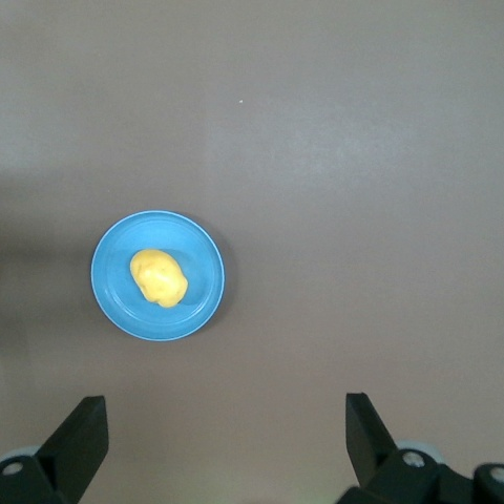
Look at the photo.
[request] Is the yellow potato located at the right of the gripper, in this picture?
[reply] No
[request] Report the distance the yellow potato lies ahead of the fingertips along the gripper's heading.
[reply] I'd say 40.9 cm.
